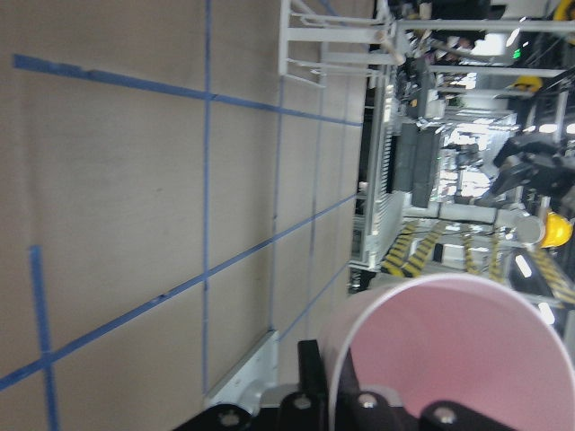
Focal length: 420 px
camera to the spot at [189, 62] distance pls 18.8 in.
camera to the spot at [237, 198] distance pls 25.1 in.
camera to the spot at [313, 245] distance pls 41.4 in.
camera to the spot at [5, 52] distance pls 11.2 in.
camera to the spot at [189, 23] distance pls 18.5 in.
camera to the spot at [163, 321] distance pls 19.8 in.
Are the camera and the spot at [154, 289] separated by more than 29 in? No.
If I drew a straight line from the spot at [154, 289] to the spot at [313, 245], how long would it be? 24.0 in.
